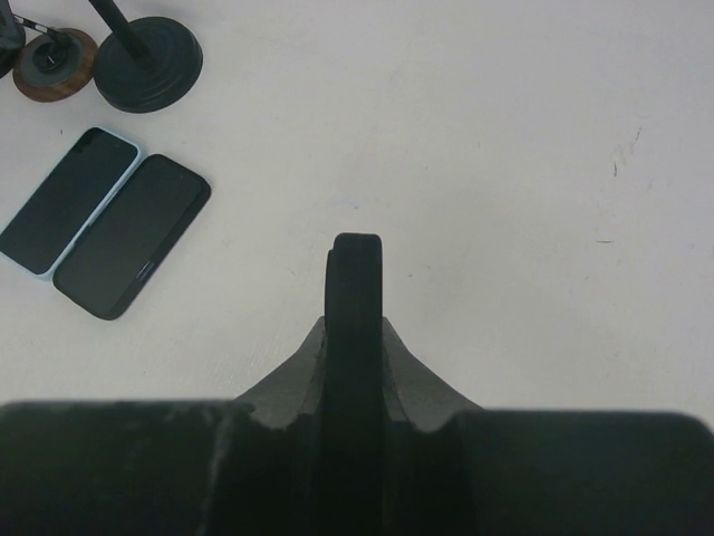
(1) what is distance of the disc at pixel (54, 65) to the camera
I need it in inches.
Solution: about 17.7 in
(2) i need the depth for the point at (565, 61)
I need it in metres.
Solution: about 0.407 m
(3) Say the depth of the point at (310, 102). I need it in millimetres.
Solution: about 420 mm
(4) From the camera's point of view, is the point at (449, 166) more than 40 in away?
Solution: no
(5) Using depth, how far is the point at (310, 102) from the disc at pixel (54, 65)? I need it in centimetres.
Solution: about 27.7 cm
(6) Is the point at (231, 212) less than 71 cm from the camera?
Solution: yes
